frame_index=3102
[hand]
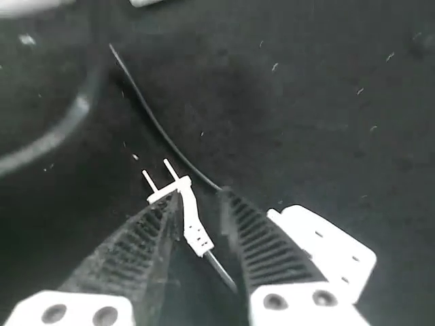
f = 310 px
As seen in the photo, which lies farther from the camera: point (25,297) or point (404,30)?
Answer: point (404,30)
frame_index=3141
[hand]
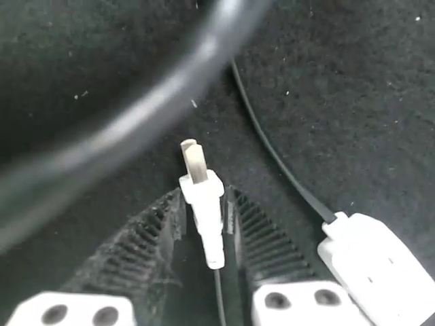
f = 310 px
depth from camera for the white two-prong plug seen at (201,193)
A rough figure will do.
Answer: 5 inches
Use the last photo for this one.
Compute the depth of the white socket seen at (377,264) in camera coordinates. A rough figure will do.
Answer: 5 inches
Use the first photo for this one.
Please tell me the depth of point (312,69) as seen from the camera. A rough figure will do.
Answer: 8 inches
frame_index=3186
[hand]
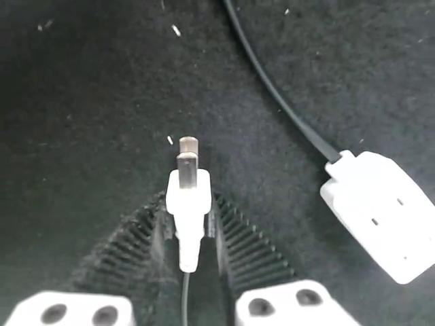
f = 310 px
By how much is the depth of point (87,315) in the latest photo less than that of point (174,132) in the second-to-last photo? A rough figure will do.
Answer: 2 inches
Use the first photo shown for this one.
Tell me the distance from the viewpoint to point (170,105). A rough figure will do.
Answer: 7 inches
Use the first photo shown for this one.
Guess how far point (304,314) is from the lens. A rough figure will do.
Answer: 3 inches
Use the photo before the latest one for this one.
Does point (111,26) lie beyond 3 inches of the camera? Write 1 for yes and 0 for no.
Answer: 1
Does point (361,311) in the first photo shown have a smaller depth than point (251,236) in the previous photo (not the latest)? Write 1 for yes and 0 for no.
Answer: 0
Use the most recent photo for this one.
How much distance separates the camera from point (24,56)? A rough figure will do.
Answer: 4 inches
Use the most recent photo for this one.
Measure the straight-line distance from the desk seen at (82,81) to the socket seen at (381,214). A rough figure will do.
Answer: 5 inches
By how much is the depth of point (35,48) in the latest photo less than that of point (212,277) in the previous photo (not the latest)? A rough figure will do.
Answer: 1 inch
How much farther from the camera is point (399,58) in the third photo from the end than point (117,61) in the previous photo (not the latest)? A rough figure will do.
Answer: 4 inches
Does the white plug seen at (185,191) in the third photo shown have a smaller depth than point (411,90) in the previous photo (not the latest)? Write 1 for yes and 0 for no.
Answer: 1
